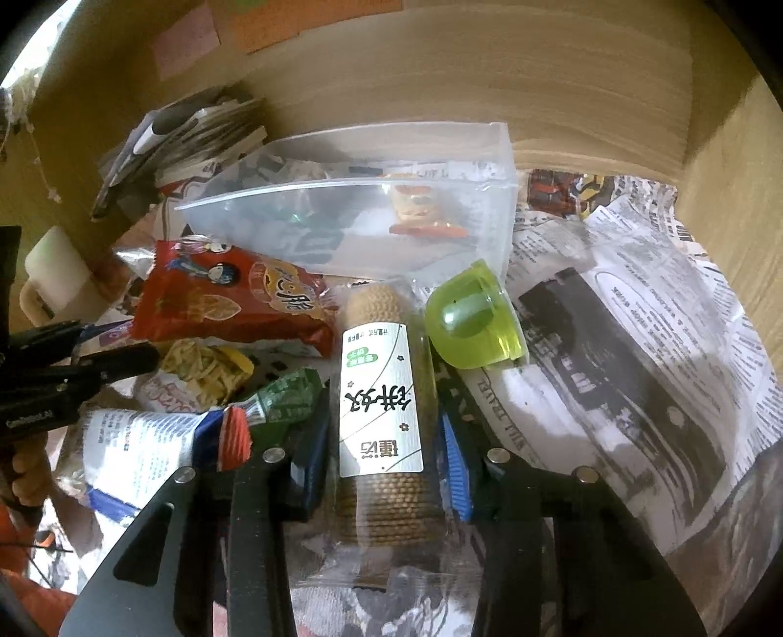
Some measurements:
**Viewing this photo on a small screen that starts at the top and scrolls down, which of the green jelly cup near (471,319) or the white label near (379,423) comes into view last?**
the white label

**The red bag near (202,288) sits toward which compass direction, east or west, if this photo was taken with the camera level and looking north?**
west

